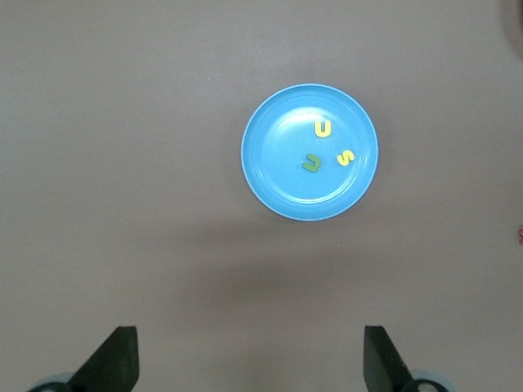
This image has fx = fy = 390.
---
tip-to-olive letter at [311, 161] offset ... Right 62 mm, then up 67 mm, then forward 415 mm
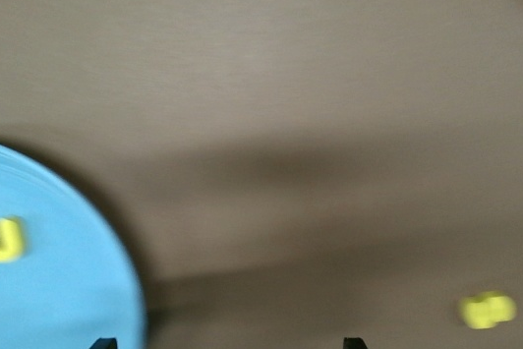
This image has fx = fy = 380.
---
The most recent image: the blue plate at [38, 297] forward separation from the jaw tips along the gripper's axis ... 58 mm
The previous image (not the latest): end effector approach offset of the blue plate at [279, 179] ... 415 mm
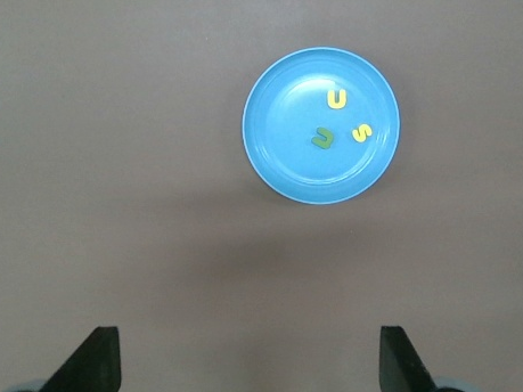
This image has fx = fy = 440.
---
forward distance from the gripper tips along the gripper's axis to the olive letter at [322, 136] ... 417 mm
